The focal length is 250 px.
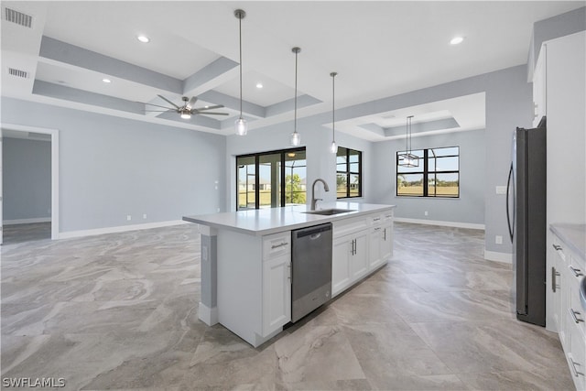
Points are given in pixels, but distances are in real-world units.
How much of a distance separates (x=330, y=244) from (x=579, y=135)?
223 centimetres

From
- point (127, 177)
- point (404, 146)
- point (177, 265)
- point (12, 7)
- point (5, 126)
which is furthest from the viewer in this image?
point (404, 146)

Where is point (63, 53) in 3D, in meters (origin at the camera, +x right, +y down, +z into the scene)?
(-3.26, -2.01, 3.62)

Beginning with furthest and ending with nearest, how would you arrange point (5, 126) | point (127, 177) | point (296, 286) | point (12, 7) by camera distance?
point (127, 177) → point (5, 126) → point (12, 7) → point (296, 286)

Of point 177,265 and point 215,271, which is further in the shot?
point 177,265

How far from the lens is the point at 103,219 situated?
20.0ft

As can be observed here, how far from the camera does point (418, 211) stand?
7.95 metres

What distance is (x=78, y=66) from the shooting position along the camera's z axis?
3742 mm

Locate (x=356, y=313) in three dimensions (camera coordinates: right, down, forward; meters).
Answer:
(0.59, 1.10, 2.38)

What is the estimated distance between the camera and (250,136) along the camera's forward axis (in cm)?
797

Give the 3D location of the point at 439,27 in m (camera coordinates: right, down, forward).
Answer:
(1.66, -1.91, 2.89)

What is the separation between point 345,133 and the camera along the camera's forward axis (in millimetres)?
7352

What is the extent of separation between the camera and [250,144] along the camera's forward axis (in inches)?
315

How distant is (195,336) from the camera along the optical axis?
2006mm

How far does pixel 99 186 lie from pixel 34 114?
180cm

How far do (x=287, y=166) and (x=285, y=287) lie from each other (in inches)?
229

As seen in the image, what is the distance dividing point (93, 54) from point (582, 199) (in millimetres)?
6081

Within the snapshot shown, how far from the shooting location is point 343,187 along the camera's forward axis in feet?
25.6

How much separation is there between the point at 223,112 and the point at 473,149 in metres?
6.82

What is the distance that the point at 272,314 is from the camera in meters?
1.91

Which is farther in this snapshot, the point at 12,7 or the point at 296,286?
the point at 12,7

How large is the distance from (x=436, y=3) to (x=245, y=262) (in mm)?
3042

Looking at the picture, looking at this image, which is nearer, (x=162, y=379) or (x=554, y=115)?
(x=162, y=379)
